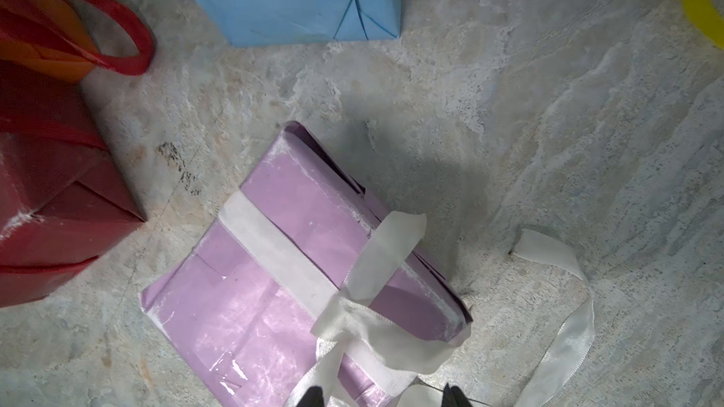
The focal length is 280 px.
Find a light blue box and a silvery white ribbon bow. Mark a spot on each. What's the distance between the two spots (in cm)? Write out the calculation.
Light blue box: pixel (256, 19), depth ≈ 20.4 cm
Silvery white ribbon bow: pixel (392, 356), depth ≈ 13.0 cm
Offset in the image plane ≈ 22.2 cm
Depth offset = 20.4 - 13.0 = 7.4 cm
Distance = sqrt(offset in the image plane^2 + depth offset^2) = sqrt(22.2^2 + 7.4^2) = 23.4 cm
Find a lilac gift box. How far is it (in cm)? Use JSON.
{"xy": [237, 326], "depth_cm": 15.7}
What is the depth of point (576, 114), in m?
0.209
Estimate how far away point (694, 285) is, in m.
0.199
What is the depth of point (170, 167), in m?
0.254
